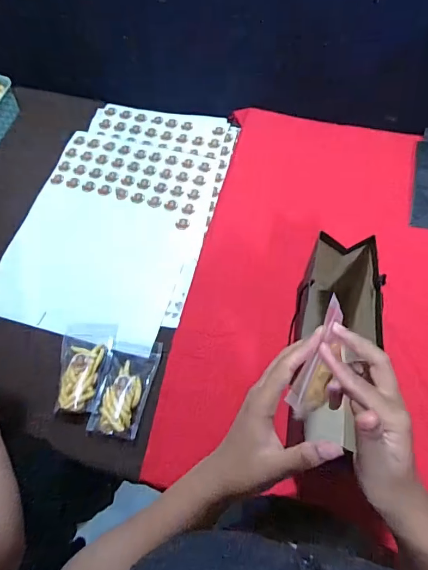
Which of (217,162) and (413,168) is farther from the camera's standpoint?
(217,162)

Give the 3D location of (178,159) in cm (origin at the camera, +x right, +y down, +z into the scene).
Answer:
(-8.1, -29.1, 95.8)

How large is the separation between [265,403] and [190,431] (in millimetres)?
422

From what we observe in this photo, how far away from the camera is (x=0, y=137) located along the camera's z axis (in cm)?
99.5

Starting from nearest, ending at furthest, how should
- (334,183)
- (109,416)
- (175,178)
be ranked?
(109,416), (334,183), (175,178)

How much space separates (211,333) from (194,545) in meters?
0.45

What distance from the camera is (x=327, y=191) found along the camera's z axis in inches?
32.16

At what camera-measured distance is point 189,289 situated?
0.80 metres

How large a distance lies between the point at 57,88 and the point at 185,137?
349 millimetres

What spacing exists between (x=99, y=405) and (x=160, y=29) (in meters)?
0.89

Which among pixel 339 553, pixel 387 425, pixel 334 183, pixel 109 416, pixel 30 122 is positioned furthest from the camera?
pixel 30 122

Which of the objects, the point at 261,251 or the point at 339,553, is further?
the point at 261,251

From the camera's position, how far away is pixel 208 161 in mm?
954

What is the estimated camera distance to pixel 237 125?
0.99m

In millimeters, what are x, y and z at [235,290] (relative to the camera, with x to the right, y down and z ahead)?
(42, 11, 814)

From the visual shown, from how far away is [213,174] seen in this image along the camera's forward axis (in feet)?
3.07

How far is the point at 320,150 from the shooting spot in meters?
0.82

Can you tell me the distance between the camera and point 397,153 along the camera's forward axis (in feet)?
2.76

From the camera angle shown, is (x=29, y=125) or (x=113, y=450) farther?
(x=29, y=125)

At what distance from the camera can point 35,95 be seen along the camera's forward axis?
101.5cm

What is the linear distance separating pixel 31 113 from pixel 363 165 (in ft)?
2.62

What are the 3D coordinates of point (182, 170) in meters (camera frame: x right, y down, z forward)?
(-0.073, -0.261, 0.941)

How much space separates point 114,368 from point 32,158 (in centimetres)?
63.8
